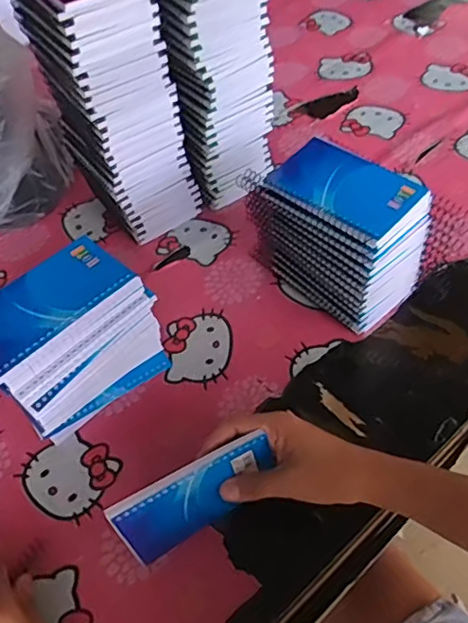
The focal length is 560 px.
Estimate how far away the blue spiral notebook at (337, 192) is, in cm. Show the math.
Endpoints: (291, 156), (414, 224)
Actual size: about 13.0 cm
Size in the image = sqrt((414 - 291)^2 + (224 - 156)^2) = 141 px
Distance = focal length * actual size / size in the image = 560 * 13.0 / 141 = 51.6 cm
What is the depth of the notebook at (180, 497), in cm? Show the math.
Endpoints: (121, 540), (273, 452)
Actual size: about 14.0 cm
Size in the image = sqrt((273 - 121)^2 + (540 - 452)^2) = 176 px
Distance = focal length * actual size / size in the image = 560 * 14.0 / 176 = 44.5 cm
